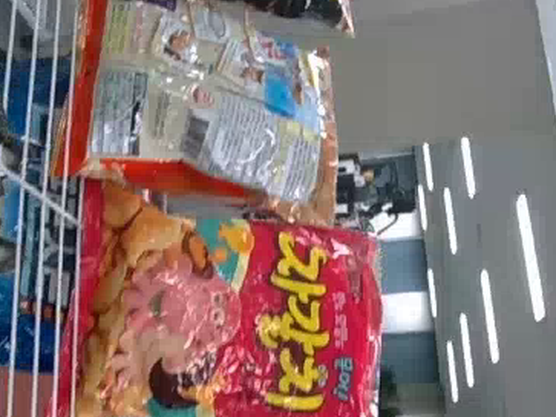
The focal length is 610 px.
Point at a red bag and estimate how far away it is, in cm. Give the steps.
Position in the image: (235, 324)
Edge pixels: (77, 300), (378, 334)
Apparent span = sqrt((378 - 77)^2 + (334 - 300)^2) = 303 px
True span ≈ 21.9 cm
Depth = focal length * true span / apparent span = 610 * 21.9 / 303 = 44.1 cm
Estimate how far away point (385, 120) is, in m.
2.429
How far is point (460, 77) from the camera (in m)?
2.254
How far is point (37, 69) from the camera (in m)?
0.496
